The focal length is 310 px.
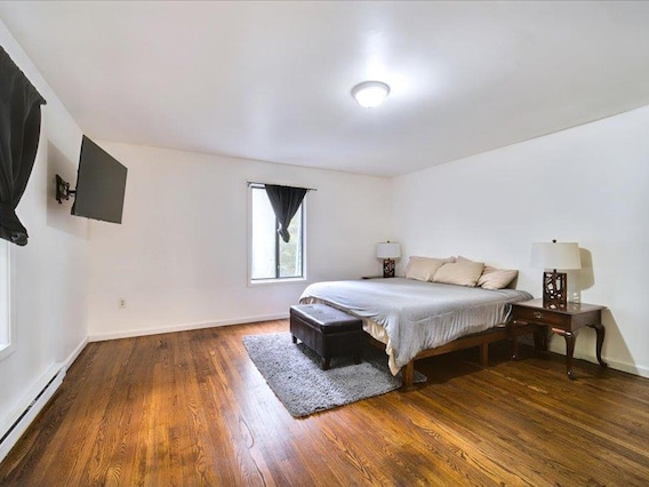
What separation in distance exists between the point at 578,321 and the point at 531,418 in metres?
1.16

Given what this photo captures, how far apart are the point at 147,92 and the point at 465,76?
96.4 inches

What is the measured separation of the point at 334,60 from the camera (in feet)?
6.58

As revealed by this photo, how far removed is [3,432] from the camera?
1.68 metres

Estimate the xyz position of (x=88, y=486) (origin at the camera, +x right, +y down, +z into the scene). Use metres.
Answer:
(-1.13, 1.17, 1.50)

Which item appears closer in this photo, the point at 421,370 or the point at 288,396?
the point at 288,396

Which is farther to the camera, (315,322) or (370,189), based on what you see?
(370,189)

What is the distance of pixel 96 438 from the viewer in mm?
1866

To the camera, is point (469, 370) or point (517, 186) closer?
point (469, 370)

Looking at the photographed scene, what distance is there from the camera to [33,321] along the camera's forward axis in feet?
7.10

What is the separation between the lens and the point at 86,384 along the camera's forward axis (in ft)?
8.43

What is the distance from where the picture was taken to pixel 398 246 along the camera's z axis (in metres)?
5.26

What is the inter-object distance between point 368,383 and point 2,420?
7.49 feet

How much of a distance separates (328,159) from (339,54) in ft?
8.24

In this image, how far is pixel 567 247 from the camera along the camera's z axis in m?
2.78

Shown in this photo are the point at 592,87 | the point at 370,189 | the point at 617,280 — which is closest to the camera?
the point at 592,87

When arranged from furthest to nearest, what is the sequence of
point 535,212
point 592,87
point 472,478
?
point 535,212 > point 592,87 > point 472,478

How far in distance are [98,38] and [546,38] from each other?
2655 millimetres

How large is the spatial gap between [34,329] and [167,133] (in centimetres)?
222

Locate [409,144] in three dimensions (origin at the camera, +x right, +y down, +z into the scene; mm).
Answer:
(1052, -1217, 3740)

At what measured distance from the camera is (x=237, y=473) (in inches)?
61.9

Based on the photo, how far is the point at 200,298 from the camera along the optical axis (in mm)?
4216

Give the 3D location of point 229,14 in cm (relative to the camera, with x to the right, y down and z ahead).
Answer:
(-50, -121, 163)
